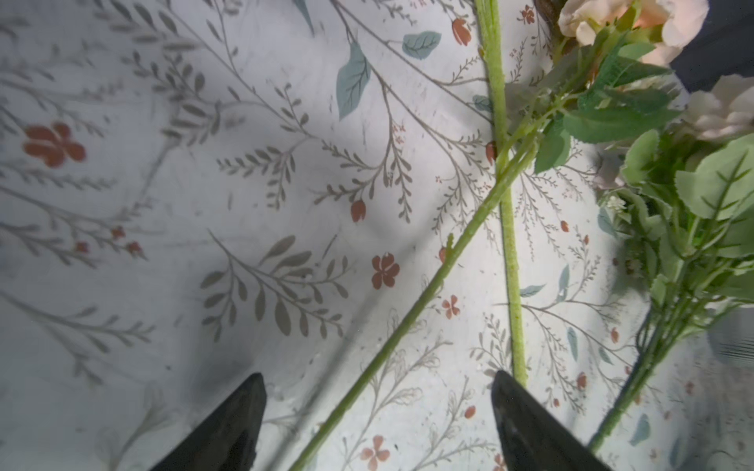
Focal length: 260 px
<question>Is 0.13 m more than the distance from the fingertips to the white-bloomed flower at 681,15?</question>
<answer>no</answer>
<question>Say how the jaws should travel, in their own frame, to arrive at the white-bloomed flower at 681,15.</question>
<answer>Move the gripper 0.18 m right, 0.13 m up and 0.13 m forward.</answer>
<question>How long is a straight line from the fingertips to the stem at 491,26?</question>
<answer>0.21 m, roughly.</answer>
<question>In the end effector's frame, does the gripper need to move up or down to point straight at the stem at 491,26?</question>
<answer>In the gripper's own frame, pointing straight at the stem at 491,26 requires the gripper to move up.</answer>
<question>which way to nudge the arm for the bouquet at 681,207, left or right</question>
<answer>Going by the photo, right.</answer>
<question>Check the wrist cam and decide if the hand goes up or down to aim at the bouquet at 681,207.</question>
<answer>In the picture, up.</answer>
